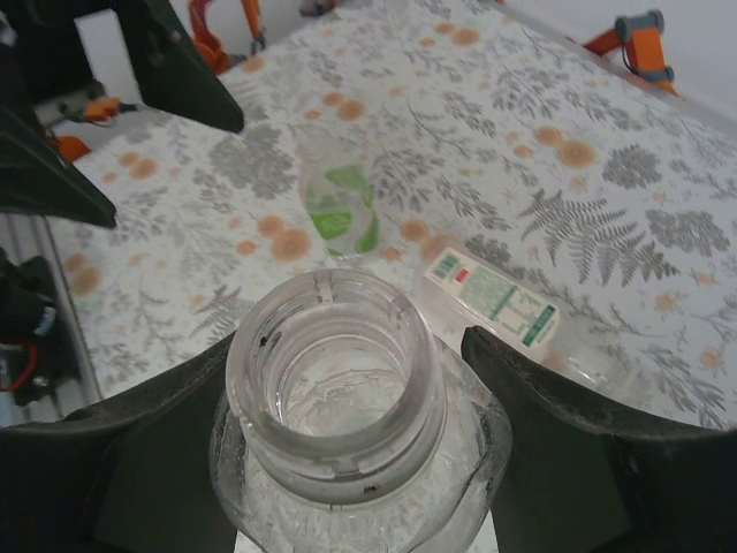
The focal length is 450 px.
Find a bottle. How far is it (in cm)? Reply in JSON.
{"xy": [456, 287], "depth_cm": 39.0}
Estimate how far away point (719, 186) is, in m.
0.46
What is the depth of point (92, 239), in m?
0.59
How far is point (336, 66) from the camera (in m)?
0.67
